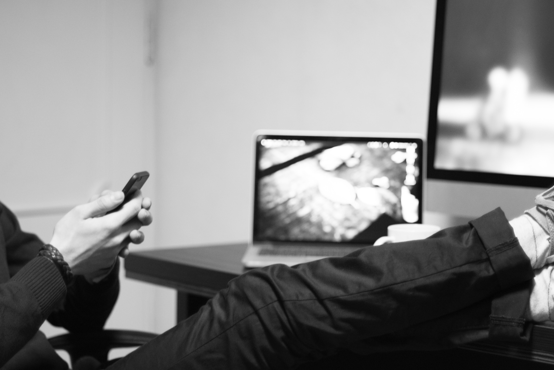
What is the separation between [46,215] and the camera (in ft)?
8.46

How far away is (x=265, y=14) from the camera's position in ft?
8.32

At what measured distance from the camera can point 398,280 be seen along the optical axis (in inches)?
47.9

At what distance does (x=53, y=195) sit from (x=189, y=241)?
1.47ft

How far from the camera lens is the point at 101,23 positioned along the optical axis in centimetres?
269

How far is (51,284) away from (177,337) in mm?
199

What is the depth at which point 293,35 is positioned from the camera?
2.48 meters

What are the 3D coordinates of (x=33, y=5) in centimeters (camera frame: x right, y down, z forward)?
(-69, -51, 251)

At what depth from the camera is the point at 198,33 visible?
2.71 m

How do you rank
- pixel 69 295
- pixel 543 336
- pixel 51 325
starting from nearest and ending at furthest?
pixel 543 336
pixel 69 295
pixel 51 325

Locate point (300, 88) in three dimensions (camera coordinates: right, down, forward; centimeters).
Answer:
(7, -27, 247)

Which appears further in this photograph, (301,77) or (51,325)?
(301,77)

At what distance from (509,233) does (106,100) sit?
1.76 metres

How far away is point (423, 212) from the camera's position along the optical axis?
70.4 inches

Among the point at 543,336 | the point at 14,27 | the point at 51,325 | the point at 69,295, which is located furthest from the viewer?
the point at 14,27

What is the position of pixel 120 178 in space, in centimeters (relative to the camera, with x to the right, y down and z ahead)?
(-49, -2, 279)

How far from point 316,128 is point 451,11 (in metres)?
0.72

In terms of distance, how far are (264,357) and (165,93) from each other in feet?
5.58

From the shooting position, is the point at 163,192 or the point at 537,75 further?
the point at 163,192

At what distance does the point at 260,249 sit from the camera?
5.80 ft

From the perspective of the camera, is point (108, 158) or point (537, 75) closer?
point (537, 75)

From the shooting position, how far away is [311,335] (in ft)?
4.09

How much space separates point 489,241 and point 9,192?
1.64 m
